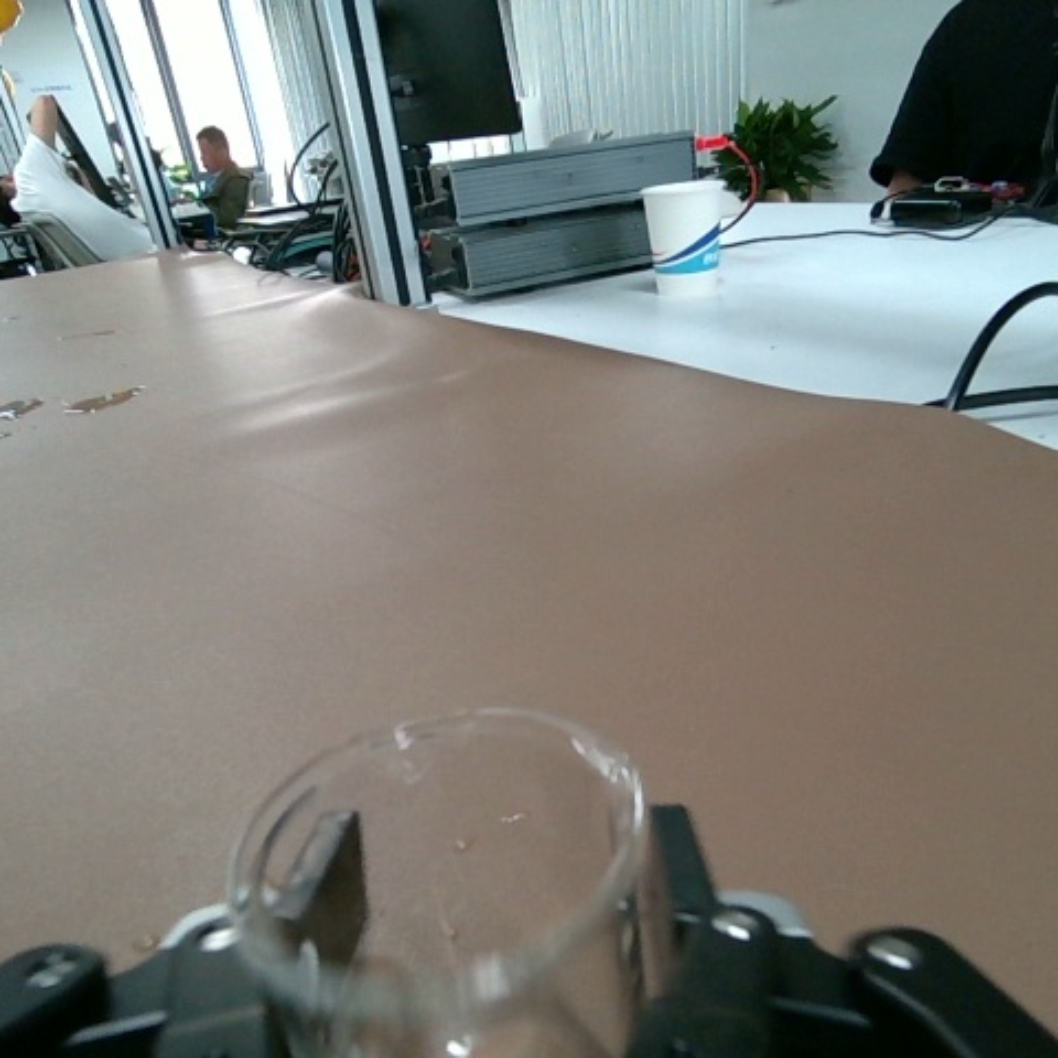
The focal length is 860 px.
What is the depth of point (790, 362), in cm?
50.3
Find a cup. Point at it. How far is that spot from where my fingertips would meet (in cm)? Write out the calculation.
Where the fingertips would meet: at (504, 843), depth ≈ 16.4 cm
Cup: at (430, 887), depth ≈ 16.3 cm
Ahead = object depth - fingertip depth = 16.3 - 16.4 = -0.1 cm
Right of the fingertips ≈ -1.4 cm
Down from the fingertips ≈ 0.8 cm
Distance = sqrt(ahead^2 + right^2 + down^2) = sqrt((-0.1)^2 + (-1.4)^2 + 0.8^2) = 1.6 cm
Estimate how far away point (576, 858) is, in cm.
16.9
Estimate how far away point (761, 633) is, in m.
0.233
